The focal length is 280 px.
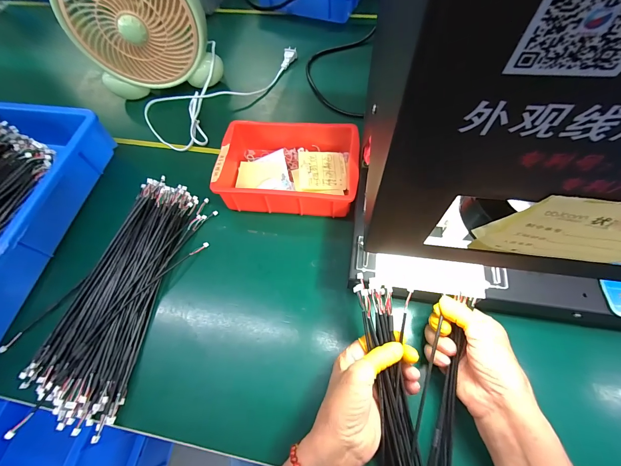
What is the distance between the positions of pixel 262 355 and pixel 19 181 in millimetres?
422

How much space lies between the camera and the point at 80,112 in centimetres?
45.8

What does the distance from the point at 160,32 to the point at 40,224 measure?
347mm

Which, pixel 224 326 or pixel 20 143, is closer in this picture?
pixel 224 326

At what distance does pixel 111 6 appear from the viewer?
420 mm

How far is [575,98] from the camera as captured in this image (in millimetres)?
67

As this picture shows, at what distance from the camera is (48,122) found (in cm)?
42.8

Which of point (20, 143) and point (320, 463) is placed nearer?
point (320, 463)

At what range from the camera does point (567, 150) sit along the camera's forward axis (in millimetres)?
80

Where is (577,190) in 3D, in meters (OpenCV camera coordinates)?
(0.088, -0.014, 0.093)

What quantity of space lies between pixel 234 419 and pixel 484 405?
248mm

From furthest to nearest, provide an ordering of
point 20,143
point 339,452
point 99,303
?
point 20,143
point 99,303
point 339,452

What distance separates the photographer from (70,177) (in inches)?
16.62

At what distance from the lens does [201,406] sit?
1.034ft

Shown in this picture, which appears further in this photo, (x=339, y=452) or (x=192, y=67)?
(x=192, y=67)

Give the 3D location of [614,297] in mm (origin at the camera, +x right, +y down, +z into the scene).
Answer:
(302, 64, 279)

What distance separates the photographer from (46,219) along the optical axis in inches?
15.68

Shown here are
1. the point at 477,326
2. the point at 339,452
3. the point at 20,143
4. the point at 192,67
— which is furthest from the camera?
the point at 192,67

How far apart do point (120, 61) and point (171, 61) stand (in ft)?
0.27

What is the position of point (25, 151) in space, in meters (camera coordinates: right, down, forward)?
(-0.408, -0.116, 0.403)

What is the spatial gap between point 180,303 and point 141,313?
0.05 meters

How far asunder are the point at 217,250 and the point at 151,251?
92 millimetres

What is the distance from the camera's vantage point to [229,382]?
0.33 meters
